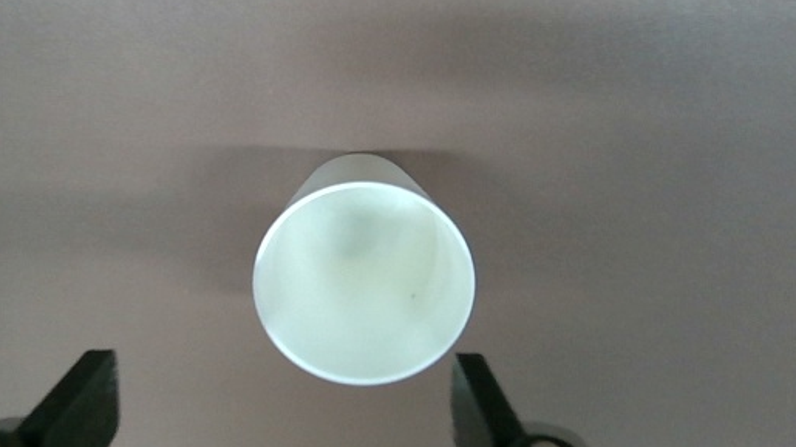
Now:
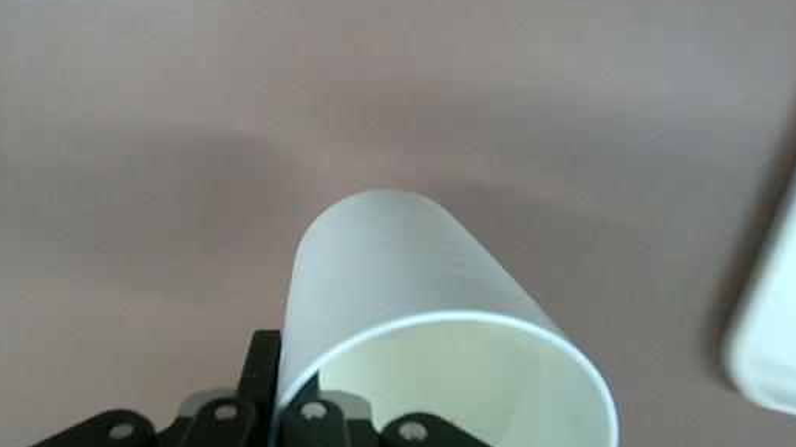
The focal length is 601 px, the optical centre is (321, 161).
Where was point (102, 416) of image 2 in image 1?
on the gripper
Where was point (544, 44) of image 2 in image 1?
out of view
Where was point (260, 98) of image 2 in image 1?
[533, 9]
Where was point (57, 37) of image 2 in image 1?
out of view
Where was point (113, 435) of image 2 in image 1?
on the gripper
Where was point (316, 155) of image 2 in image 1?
[597, 61]
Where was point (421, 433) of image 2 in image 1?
on the gripper
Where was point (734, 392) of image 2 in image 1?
out of view
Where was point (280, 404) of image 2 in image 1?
on the gripper
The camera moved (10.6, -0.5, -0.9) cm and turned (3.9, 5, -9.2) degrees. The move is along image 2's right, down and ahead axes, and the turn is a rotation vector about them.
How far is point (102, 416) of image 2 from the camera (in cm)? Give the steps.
In image 1: it moves with the camera, so can't triangulate
Estimated depth ≈ 11.5 cm
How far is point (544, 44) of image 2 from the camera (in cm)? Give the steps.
In image 1: out of view, so can't triangulate
Estimated depth ≈ 27.9 cm
